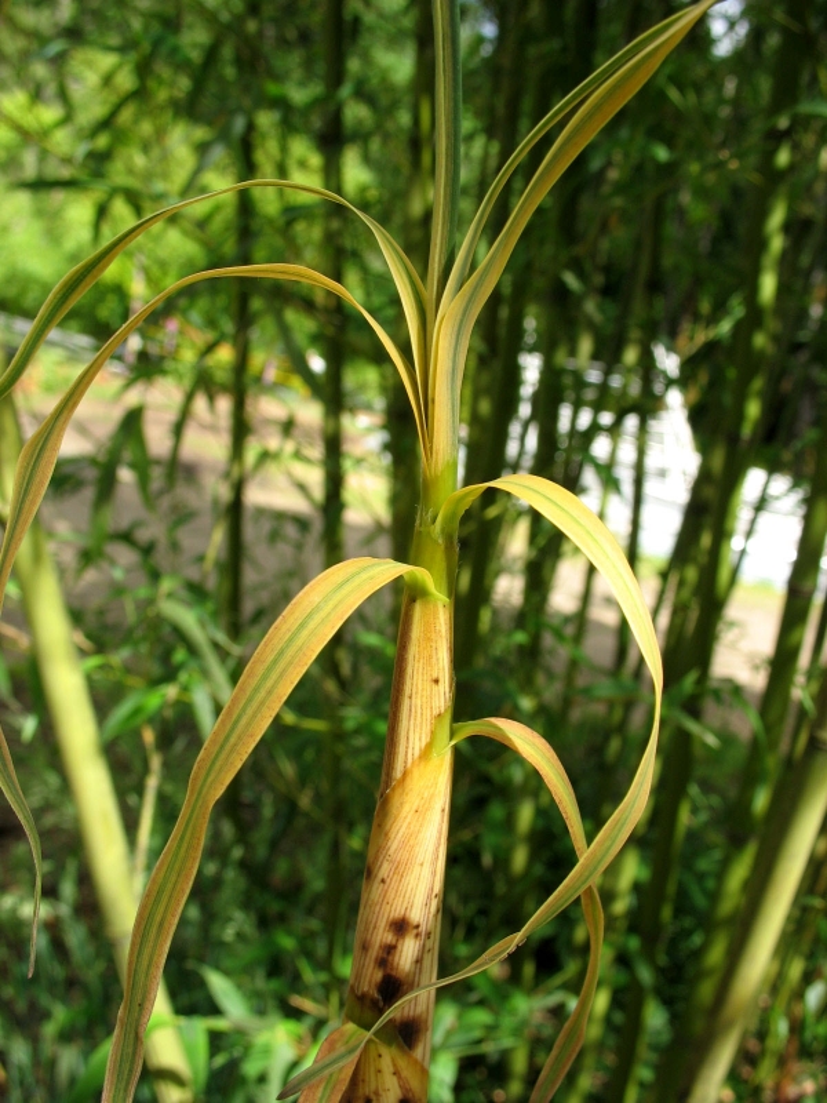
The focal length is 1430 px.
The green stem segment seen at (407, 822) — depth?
Estimated at 56.7 cm.
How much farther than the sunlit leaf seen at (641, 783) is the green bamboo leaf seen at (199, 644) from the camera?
Roughly 39.2 cm.
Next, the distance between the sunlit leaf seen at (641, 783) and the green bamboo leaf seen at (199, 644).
45.0 cm or so.
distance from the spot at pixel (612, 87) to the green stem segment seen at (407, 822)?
It's about 29.0 cm.
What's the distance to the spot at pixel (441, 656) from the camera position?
Depth: 56.6 cm.
